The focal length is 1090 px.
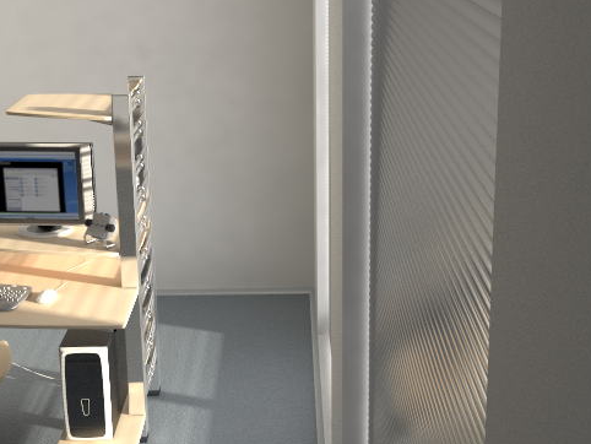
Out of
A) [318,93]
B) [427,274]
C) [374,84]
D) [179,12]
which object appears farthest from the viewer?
[179,12]

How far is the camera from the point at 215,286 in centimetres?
665

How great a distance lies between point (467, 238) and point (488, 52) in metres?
0.23

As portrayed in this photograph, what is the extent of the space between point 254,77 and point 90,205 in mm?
1791

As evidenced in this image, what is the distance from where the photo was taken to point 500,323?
0.66m

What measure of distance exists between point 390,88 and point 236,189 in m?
4.39

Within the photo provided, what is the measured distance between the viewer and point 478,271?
1.14m

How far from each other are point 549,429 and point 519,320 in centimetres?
8

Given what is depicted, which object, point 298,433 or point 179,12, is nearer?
point 298,433

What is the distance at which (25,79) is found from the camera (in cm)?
627

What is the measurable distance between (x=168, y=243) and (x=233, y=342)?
93cm

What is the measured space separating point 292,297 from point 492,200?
18.2 feet

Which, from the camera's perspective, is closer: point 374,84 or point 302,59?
point 374,84

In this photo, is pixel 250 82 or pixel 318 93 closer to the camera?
pixel 318 93

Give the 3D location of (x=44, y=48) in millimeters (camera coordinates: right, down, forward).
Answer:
(-1434, -994, 6221)

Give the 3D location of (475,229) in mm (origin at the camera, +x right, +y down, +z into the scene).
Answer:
(191, 8, 1154)

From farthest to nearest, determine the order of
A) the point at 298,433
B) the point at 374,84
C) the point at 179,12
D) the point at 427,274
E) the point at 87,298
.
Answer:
the point at 179,12
the point at 298,433
the point at 87,298
the point at 374,84
the point at 427,274

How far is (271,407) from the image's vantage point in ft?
17.0

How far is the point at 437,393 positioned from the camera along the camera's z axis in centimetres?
150

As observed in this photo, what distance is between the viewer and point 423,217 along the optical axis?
1612mm

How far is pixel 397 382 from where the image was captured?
80.8 inches

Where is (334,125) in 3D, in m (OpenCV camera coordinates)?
(0.12, -0.29, 3.23)

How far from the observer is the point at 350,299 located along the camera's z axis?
283cm
